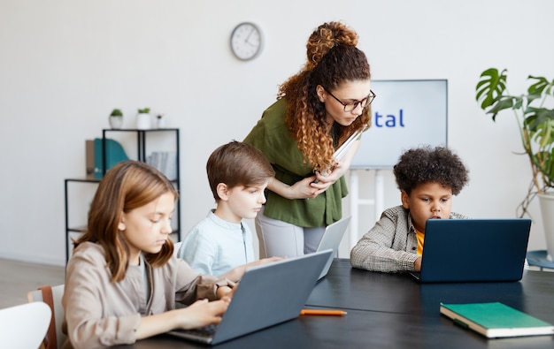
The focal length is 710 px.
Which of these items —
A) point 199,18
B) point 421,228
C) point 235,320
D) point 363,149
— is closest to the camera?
point 235,320

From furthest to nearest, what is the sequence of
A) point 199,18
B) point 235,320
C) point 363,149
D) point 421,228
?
point 199,18 → point 363,149 → point 421,228 → point 235,320

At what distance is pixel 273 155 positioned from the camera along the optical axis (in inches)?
103

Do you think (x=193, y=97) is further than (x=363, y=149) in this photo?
Yes

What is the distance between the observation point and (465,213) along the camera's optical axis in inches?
168

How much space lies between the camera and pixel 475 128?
4.21m

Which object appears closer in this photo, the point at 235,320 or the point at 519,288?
the point at 235,320

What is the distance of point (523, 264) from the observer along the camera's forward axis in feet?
6.73

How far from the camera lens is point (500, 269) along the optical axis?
2.07m

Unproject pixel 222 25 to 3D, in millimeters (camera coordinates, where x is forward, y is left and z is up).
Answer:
(4871, 374, 1028)

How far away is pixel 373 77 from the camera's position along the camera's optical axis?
442 centimetres

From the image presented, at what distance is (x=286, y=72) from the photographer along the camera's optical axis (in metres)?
4.69

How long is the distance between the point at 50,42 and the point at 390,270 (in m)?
4.27

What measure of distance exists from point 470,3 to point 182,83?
205 cm

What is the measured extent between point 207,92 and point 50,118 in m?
1.50

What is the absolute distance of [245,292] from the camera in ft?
4.67

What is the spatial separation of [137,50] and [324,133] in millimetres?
3060

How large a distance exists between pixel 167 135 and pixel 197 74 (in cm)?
53

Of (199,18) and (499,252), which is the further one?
(199,18)

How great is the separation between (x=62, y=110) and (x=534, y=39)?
354 cm

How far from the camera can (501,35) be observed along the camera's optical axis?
4.13 metres

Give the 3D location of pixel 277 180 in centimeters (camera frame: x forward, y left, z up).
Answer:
(260, 0, -2)

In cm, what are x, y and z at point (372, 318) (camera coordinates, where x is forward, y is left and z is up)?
(167, -22, -34)
